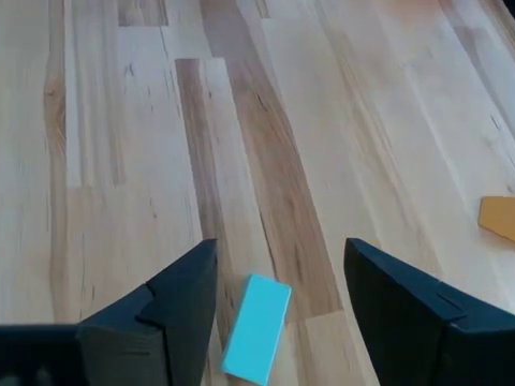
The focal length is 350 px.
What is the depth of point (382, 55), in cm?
35.1
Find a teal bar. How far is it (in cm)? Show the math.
Position in the image: (256, 314)
Edge pixels: (234, 322), (280, 336)
Apparent size = √((280 − 234)² + (336 − 322)²) = 48 px
True size ≈ 3.0 cm
Distance = focal length × true size ÷ apparent size = 350 × 3.0 ÷ 48 = 21.9 cm
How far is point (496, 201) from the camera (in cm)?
29.3
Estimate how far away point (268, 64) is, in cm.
31.9
